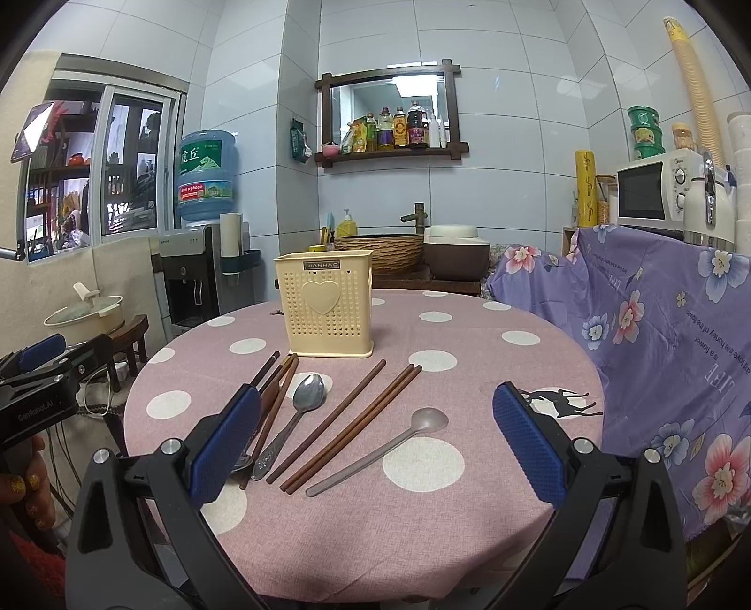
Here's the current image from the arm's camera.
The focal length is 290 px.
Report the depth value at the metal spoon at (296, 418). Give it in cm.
28.4 centimeters.
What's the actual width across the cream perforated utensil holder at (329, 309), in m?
0.133 meters.
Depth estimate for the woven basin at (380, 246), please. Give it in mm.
1027 millimeters.
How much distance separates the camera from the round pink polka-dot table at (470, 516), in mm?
159 millimeters.
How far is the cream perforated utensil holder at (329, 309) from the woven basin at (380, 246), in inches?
25.7 inches.
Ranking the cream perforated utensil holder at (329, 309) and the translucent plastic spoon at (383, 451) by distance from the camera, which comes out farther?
The cream perforated utensil holder.
